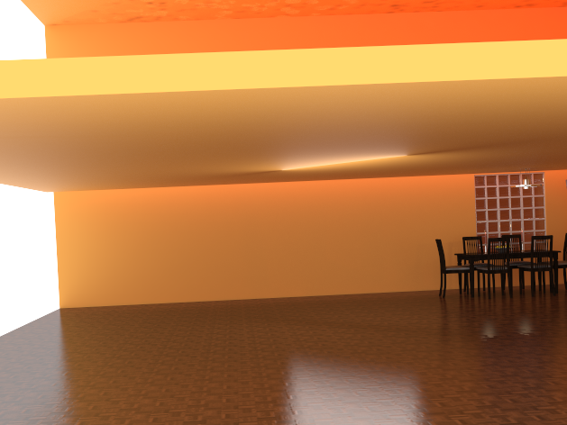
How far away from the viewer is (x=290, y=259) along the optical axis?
12025mm

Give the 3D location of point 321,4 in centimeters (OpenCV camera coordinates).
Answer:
(53, -295, 1152)

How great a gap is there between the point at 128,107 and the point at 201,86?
56cm

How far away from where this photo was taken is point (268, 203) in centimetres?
1201

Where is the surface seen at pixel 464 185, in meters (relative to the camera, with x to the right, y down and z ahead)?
(2.74, -0.41, 12.21)

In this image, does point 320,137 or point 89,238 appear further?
point 89,238

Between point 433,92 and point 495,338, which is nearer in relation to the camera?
point 433,92

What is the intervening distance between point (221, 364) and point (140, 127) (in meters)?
2.38

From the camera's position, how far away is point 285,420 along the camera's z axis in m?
4.42

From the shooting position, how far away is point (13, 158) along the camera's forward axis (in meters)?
6.22

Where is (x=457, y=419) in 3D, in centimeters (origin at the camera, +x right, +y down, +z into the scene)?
(94, 112, 432)

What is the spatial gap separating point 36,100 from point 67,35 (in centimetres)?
875

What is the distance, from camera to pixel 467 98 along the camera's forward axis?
4243 mm

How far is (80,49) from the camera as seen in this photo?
11.9m

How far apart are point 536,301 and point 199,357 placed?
16.7ft

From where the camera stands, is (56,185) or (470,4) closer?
(56,185)

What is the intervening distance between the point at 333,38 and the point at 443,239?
3.45 m

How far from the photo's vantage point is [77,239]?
11831 millimetres

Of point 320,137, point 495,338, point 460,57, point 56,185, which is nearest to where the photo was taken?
point 460,57

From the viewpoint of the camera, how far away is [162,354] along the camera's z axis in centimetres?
699

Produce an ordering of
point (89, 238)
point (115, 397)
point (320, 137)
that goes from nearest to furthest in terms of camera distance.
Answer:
1. point (115, 397)
2. point (320, 137)
3. point (89, 238)

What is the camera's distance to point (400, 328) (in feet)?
26.4

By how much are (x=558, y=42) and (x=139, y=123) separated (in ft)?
7.46
